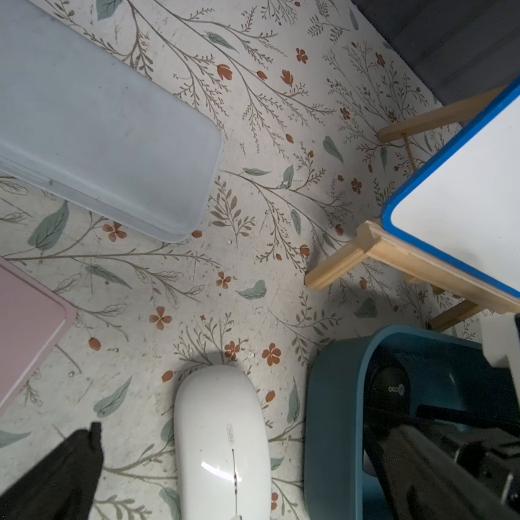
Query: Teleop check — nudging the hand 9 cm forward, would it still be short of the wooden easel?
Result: Yes
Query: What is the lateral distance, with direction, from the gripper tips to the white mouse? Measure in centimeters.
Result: 1.1 cm to the left
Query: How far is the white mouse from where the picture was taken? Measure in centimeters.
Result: About 18.1 cm
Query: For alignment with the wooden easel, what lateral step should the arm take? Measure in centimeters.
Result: 8.7 cm to the right
